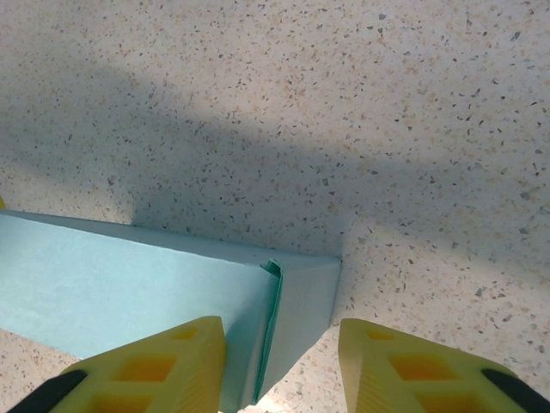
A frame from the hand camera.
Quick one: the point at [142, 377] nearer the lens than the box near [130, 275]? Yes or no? Yes
